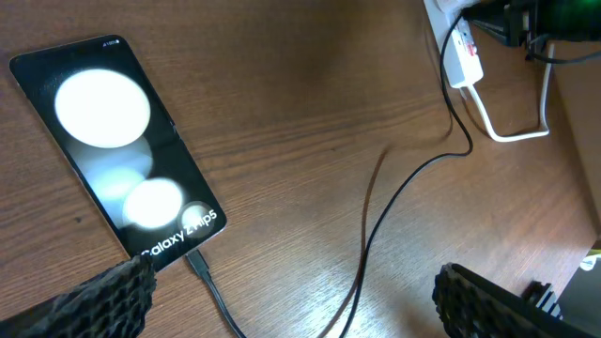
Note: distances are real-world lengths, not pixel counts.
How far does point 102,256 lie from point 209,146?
108mm

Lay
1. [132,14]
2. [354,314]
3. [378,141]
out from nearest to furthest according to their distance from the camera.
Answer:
[132,14]
[354,314]
[378,141]

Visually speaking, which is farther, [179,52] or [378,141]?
[378,141]

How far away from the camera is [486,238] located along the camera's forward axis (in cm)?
44.5

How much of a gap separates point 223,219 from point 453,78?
1.269 feet

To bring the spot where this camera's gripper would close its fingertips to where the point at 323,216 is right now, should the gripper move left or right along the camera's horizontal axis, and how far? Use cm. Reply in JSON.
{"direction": "right", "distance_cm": 2.3}

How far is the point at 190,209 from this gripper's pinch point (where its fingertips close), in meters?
0.159

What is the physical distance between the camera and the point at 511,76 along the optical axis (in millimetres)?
566

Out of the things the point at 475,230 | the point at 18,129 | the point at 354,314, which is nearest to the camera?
the point at 18,129

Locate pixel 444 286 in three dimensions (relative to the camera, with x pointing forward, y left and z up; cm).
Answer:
(9.7, -4.6, -3.8)

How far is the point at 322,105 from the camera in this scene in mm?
320

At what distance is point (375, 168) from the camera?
345 mm

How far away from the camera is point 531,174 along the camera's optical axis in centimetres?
55.3

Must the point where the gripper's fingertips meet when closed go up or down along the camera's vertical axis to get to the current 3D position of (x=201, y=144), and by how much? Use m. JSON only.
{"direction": "up", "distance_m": 0.055}

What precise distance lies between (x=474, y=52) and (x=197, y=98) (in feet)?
1.360

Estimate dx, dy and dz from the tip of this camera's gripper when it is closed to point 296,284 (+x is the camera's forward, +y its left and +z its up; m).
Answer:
(0.179, 0.003, -0.070)

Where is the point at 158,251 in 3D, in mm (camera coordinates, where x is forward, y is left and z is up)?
(216, 101, -58)

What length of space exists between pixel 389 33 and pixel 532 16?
0.162 m

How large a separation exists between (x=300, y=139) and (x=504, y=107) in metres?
0.436

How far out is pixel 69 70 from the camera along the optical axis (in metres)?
0.203

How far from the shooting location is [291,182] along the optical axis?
0.943 feet

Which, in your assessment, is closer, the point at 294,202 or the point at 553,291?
the point at 294,202

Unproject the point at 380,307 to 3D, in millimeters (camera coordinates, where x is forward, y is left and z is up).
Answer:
(321, -84, -146)

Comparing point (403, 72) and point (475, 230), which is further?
point (475, 230)

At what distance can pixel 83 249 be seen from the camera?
0.198 metres

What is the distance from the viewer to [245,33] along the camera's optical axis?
0.938 ft

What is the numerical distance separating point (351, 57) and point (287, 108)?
0.377ft
